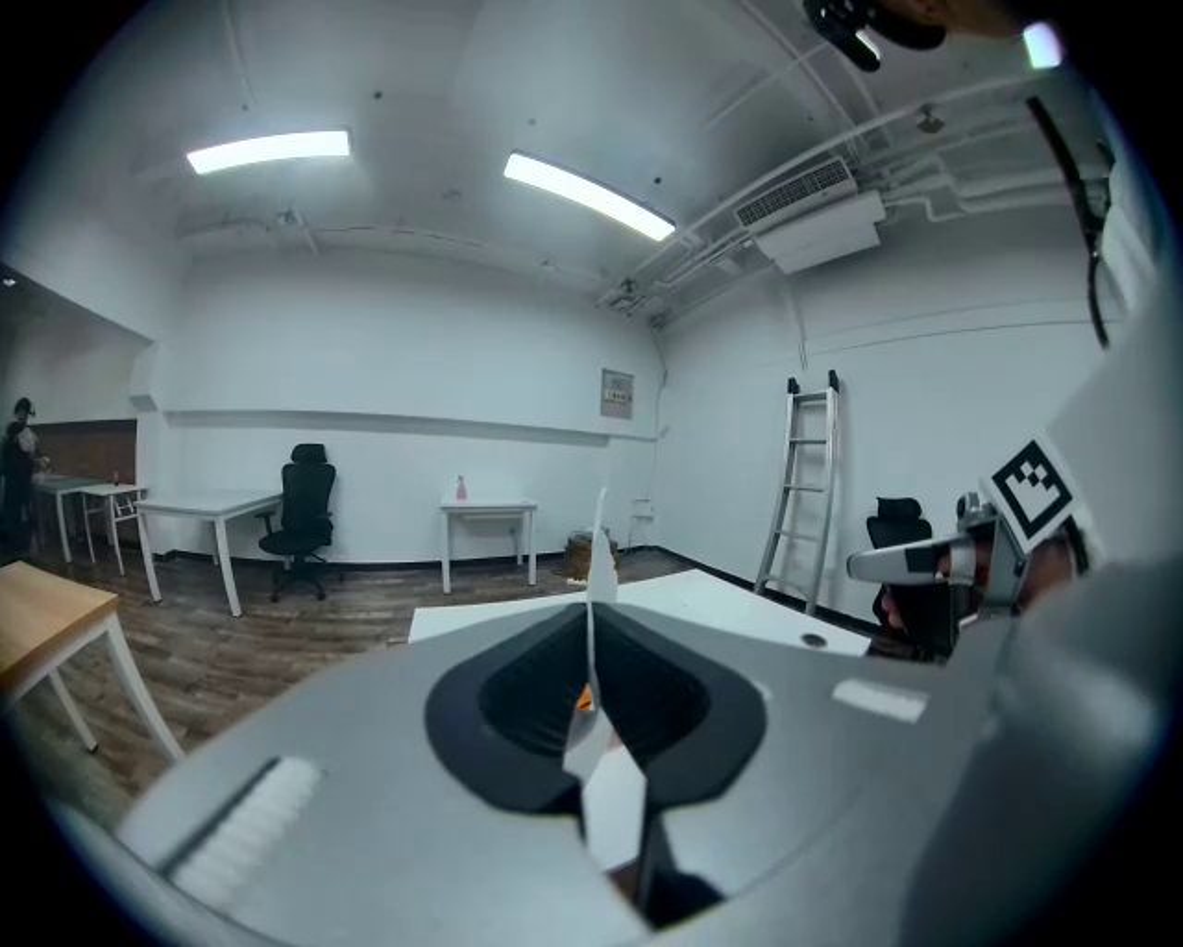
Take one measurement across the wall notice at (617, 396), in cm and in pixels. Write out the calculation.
Physical span ≈ 50.0 cm
Edges: (617, 372), (617, 418)
Apparent span = 418 − 372 = 46 px
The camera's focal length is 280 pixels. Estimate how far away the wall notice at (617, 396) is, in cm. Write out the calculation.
Distance from the camera = focal length × physical span ÷ apparent span = 280 × 50.0 ÷ 46 = 304.3 cm
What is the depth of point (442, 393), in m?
2.114
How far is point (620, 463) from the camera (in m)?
2.947
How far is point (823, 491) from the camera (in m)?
1.436
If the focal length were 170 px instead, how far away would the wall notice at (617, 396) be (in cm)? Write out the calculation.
Distance from the camera = focal length × physical span ÷ apparent span = 170 × 50.0 ÷ 46 = 184.8 cm
